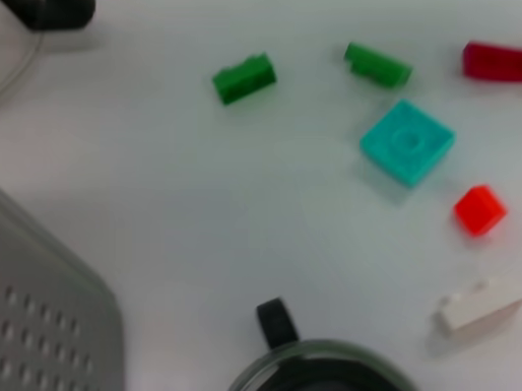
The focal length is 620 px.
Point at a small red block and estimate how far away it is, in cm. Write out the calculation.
Pixel: (480, 210)
Edge pixels: (463, 226), (494, 195)
Size in pixels = √((494 - 463)² + (226 - 195)²) = 44 px
Physical size ≈ 1.9 cm
Distance from the camera = focal length × physical size / size in pixels = 620 × 1.9 / 44 = 26.8 cm
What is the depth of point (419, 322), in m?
0.26
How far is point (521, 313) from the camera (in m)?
0.25
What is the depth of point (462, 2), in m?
0.34
